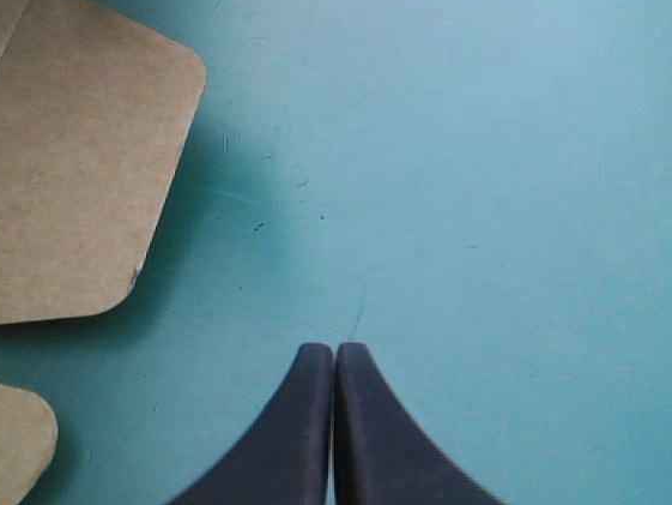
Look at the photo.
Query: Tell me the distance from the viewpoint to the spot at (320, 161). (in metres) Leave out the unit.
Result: 0.289
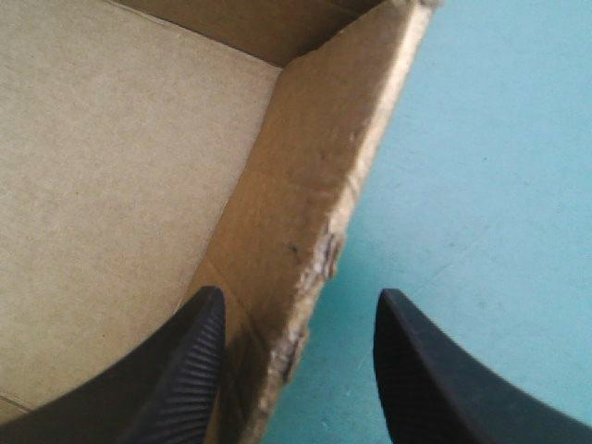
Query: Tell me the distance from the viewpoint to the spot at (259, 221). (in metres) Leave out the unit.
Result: 0.142
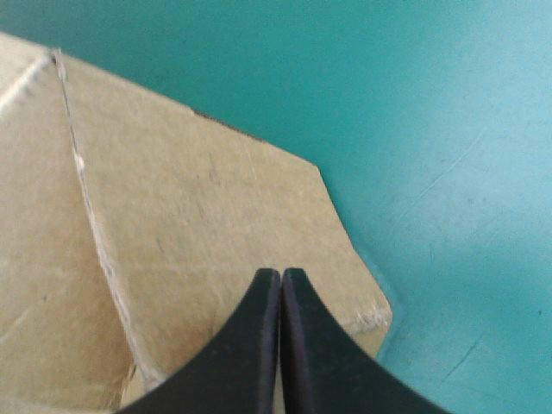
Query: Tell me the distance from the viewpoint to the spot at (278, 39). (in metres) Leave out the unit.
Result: 0.317
